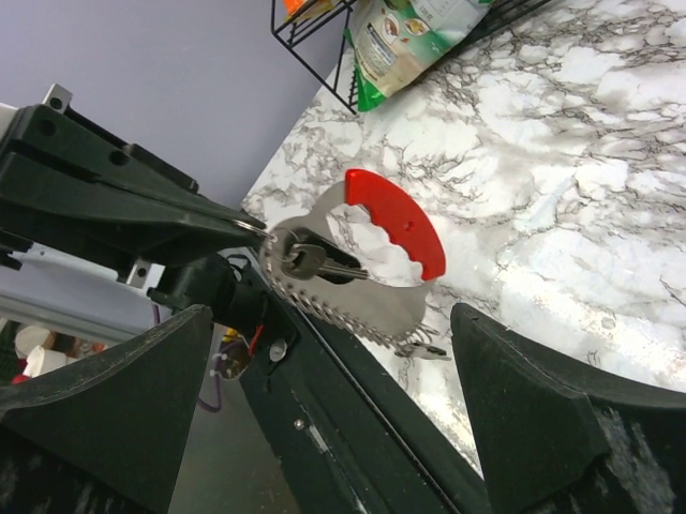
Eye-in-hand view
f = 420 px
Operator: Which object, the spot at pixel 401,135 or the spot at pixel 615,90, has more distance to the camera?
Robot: spot at pixel 401,135
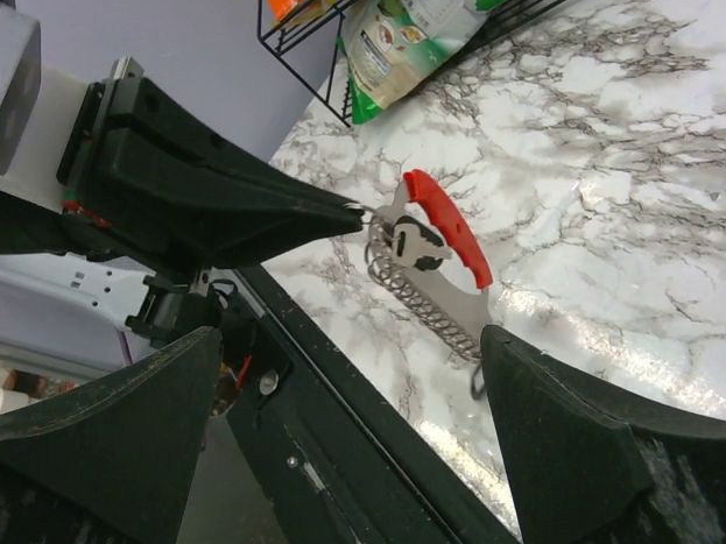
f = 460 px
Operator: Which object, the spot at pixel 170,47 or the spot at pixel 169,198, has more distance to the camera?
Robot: spot at pixel 170,47
